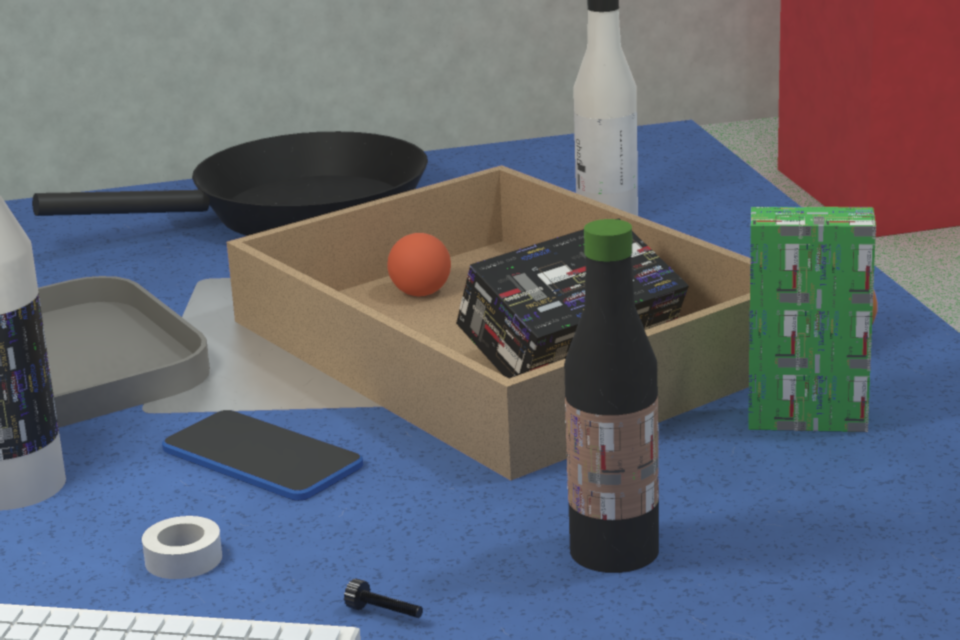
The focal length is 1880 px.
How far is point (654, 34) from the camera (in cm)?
498.4
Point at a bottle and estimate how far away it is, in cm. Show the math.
Location: (611, 414)
Edges: (609, 219), (613, 572)
Span in the image = sqrt((613 - 609)^2 + (572 - 219)^2) = 353 px
Actual span ≈ 23.6 cm
Depth = focal length * actual span / span in the image = 1880 * 23.6 / 353 = 125.7 cm
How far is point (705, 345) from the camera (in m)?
1.447
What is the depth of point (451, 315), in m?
1.646
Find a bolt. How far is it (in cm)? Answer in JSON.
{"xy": [363, 596], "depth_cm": 120.3}
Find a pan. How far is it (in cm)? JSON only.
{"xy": [269, 181], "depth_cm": 200.4}
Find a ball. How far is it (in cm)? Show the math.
Location: (419, 264)
Edges: (387, 264), (450, 264)
Span in the image = 450 - 387 = 63 px
Actual span ≈ 5.6 cm
Depth = focal length * actual span / span in the image = 1880 * 5.6 / 63 = 167.1 cm
